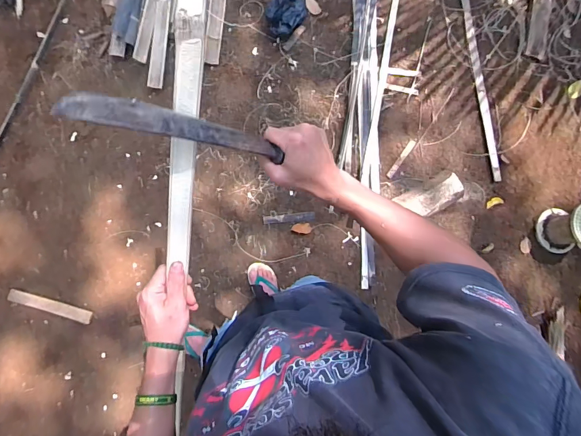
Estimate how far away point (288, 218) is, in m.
1.57
